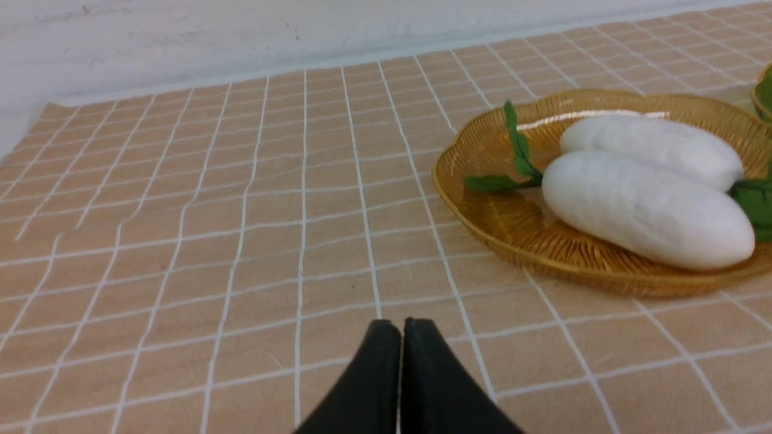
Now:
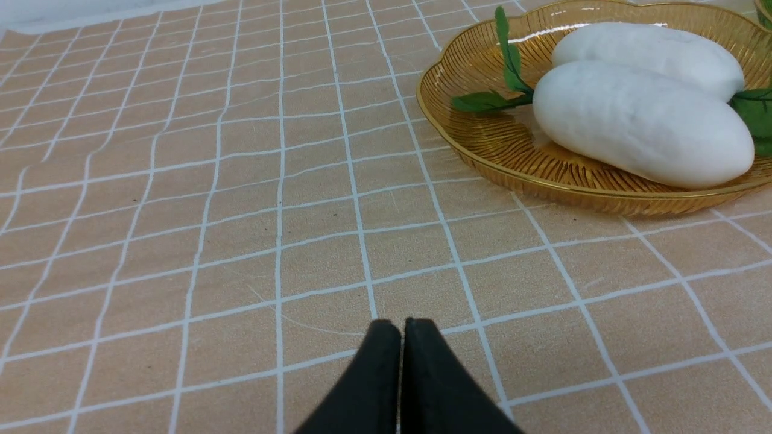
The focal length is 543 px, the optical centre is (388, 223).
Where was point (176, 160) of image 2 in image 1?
[203, 229]
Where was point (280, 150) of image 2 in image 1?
[301, 222]
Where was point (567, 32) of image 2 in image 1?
[574, 120]
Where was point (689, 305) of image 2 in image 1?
[697, 385]
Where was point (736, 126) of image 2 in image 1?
[736, 215]
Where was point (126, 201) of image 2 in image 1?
[154, 268]
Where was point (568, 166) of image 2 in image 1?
[577, 245]
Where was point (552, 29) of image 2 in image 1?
[560, 115]
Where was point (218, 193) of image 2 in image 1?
[242, 262]
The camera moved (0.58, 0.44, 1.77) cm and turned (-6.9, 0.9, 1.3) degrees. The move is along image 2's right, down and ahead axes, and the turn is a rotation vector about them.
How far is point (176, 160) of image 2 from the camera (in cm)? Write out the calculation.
Match in image 1: (203, 229)
Lens distortion: small
With the camera's turn undone = (203, 229) rotated by (6.9, -0.9, -1.3) degrees = (192, 168)
Disparity in x = 192 - 176 = 16 px
Pixels from centre = 192 - 388 = -196 px
Depth = (focal length × move right - pixels from centre × move ahead) / disparity = (543 × 0.58 - (-196) × 1.77) / 16 = (314.94 - (-346.92)) / 16 = 661.86 / 16 = 41.4 cm
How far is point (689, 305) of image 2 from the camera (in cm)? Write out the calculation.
Match in image 1: (697, 385)
Lens distortion: small
With the camera's turn undone = (697, 385) rotated by (6.9, -0.9, -1.3) degrees = (680, 308)
Disparity in x = 680 - 689 = -9 px, too small to triangulate
Estimated depth ≈ 26.1 cm
